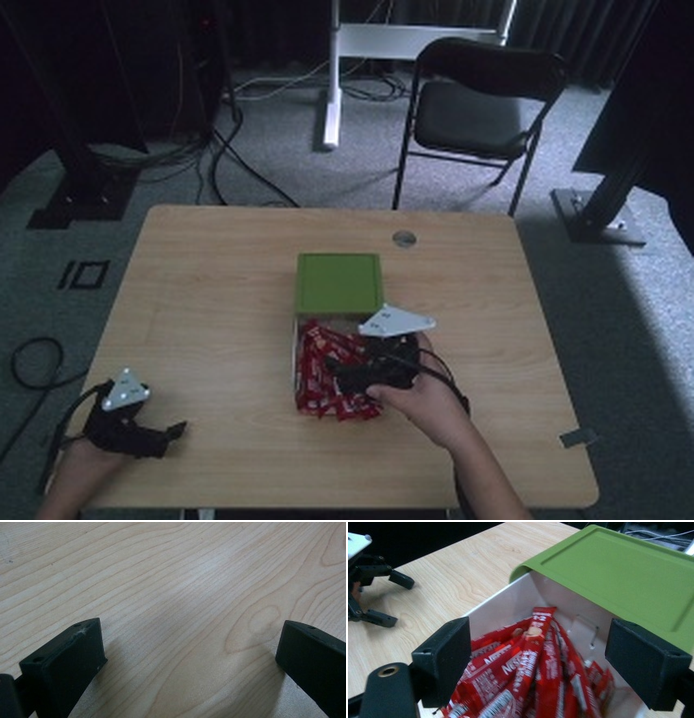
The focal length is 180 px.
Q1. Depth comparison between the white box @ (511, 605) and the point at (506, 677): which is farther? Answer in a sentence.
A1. It would be the white box @ (511, 605).

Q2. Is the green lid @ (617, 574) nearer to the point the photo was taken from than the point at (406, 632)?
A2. yes

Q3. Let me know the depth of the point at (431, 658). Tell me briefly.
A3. Close to 6.1 cm.

